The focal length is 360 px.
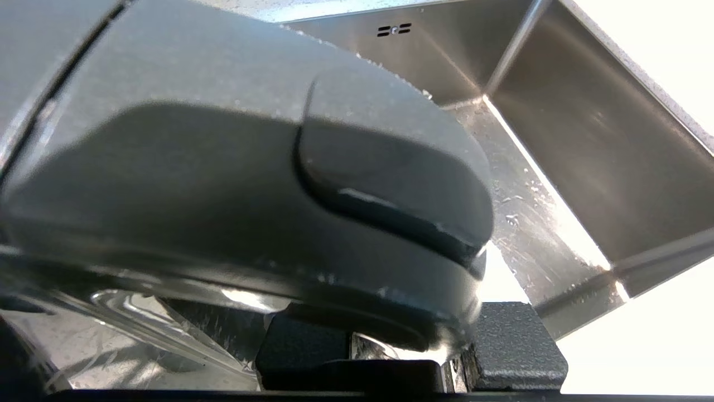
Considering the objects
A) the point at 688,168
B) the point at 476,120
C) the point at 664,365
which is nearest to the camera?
the point at 664,365

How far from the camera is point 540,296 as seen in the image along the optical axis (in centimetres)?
52.7

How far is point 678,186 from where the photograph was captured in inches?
17.57

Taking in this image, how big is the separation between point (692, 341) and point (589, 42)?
387mm

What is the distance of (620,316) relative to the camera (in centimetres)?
30.4

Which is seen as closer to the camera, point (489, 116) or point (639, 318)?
point (639, 318)

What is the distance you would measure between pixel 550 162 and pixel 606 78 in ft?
0.504

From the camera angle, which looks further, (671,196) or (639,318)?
(671,196)

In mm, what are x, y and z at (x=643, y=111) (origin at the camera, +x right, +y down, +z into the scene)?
(364, -120, 461)

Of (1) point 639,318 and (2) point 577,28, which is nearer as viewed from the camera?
(1) point 639,318

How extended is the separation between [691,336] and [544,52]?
425 millimetres

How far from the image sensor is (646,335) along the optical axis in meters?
0.300

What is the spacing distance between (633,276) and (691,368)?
26.1cm

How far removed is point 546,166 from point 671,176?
181 millimetres

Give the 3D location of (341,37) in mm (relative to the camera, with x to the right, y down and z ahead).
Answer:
(-22, -212, 459)

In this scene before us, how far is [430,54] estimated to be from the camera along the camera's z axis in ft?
1.768

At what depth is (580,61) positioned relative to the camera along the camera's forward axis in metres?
0.509

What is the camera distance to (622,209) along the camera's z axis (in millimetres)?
517

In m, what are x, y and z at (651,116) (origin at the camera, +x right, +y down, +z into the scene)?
(0.370, -0.112, 0.455)

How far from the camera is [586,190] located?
0.559m

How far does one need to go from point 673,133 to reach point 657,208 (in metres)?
0.099

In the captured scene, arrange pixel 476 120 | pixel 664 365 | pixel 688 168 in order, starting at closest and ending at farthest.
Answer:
pixel 664 365, pixel 688 168, pixel 476 120

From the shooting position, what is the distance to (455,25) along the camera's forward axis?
51.0 cm
